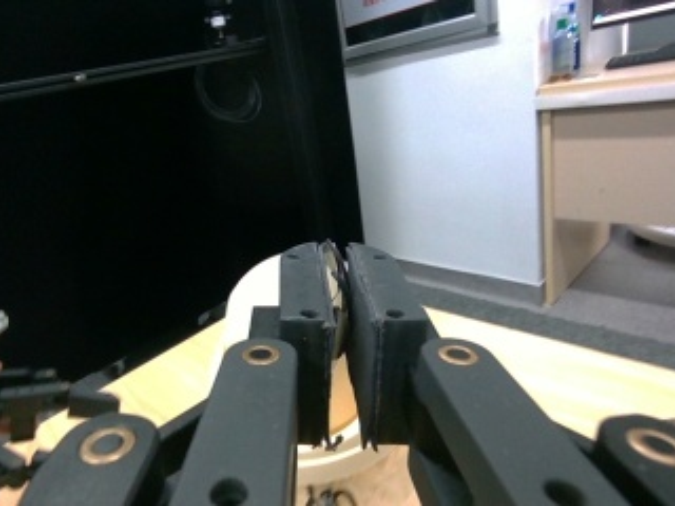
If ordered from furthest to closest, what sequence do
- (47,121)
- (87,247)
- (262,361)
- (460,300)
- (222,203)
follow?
(460,300) → (222,203) → (87,247) → (47,121) → (262,361)

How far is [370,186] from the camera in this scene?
6.341 feet

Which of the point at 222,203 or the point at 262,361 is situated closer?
the point at 262,361

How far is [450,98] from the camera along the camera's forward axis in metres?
1.571

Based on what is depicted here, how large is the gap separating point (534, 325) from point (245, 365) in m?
1.651

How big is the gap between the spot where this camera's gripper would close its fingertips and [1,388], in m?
0.336

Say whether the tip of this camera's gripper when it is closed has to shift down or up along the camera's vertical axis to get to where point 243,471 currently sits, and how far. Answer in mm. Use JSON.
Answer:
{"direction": "down", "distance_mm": 17}

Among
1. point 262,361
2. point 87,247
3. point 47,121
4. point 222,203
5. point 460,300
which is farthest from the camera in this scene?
point 460,300

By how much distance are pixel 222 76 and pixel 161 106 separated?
25.2cm

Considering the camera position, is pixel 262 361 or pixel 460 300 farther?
pixel 460 300

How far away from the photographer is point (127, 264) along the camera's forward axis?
1.384 meters

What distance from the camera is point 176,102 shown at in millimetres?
1416

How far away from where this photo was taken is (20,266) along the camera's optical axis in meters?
1.170

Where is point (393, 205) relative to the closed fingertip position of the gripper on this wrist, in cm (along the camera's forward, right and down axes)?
(178.8, 22.4, -20.0)

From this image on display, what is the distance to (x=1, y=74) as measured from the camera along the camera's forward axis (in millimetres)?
1070

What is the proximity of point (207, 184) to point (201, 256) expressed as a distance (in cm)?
25.0

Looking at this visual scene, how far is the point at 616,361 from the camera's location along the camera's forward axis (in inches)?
18.90

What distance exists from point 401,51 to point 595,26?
577 millimetres

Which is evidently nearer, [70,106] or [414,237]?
[70,106]

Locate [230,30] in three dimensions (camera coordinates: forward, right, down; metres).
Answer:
(1.510, -0.360, -0.750)

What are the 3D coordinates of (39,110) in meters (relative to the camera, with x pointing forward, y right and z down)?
(1.143, -0.794, -0.380)

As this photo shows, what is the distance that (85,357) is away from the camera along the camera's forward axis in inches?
53.07

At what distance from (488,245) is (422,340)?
1710mm

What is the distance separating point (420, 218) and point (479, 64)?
598 mm

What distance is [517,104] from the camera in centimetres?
145.2

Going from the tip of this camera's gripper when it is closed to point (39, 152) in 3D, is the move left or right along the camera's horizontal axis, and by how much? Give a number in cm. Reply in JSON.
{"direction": "left", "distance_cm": 80.0}

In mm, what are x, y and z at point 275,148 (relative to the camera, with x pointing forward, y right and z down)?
(1715, -238, -394)
